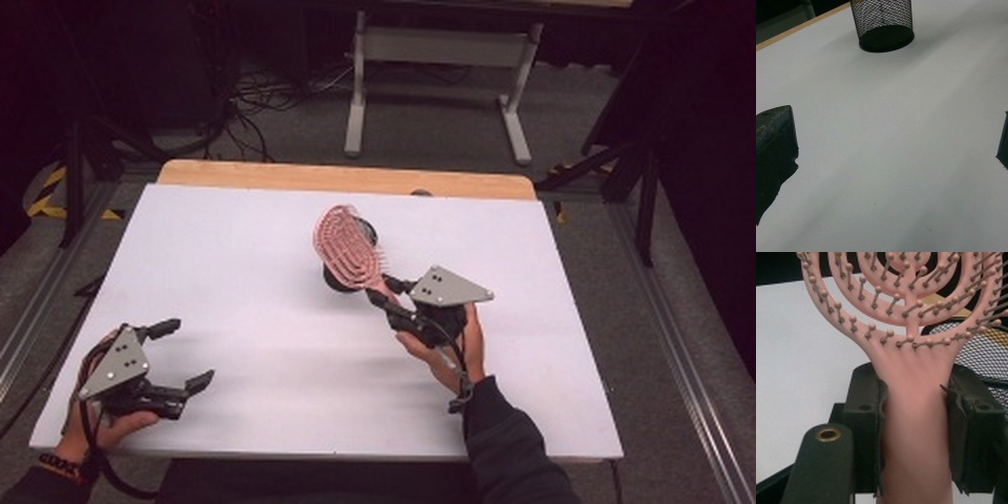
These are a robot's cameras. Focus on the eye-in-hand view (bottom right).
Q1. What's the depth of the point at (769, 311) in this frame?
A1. It's 0.425 meters away.

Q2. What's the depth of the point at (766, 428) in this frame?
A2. It's 0.253 meters away.

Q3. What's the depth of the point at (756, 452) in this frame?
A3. It's 0.234 meters away.

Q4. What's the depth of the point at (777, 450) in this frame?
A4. It's 0.237 meters away.

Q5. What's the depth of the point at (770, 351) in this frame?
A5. It's 0.346 meters away.

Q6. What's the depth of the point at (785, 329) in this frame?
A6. It's 0.391 meters away.

